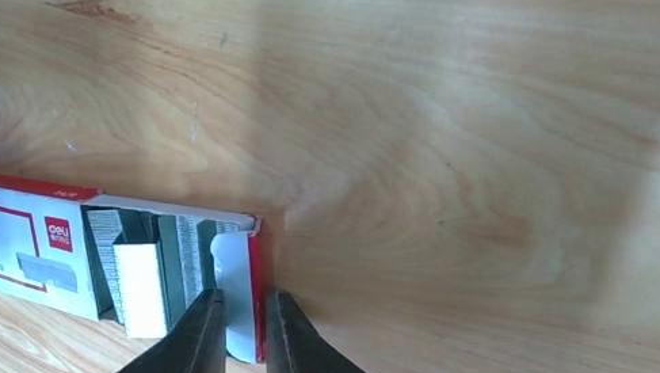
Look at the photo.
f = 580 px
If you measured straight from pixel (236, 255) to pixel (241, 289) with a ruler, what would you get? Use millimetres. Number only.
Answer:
9
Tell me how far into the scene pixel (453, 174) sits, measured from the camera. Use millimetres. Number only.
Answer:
123
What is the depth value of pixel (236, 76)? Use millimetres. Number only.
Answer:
135
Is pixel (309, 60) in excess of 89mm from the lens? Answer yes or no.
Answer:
Yes
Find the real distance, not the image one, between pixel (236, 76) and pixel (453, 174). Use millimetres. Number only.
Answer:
53
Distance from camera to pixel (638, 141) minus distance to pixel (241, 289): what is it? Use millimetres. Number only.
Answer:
-34
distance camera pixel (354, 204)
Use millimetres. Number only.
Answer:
133
